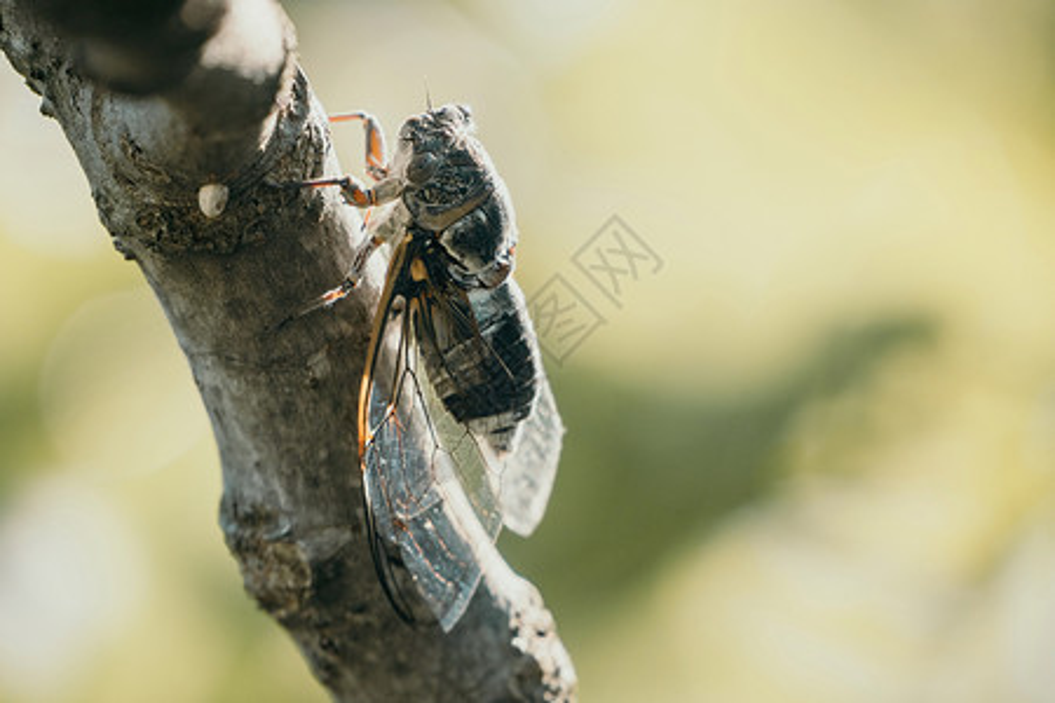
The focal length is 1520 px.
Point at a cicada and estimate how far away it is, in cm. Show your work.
Location: (446, 364)
Endpoints: (432, 111), (455, 622)
Size in the image = √((455 − 432)² + (622 − 111)²) = 512 px
Actual size ≈ 4.2 cm
Distance from the camera = focal length × actual size / size in the image = 1520 × 4.2 / 512 = 12.5 cm
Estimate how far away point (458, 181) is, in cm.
12.5
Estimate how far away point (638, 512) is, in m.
0.160
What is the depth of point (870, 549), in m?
0.160
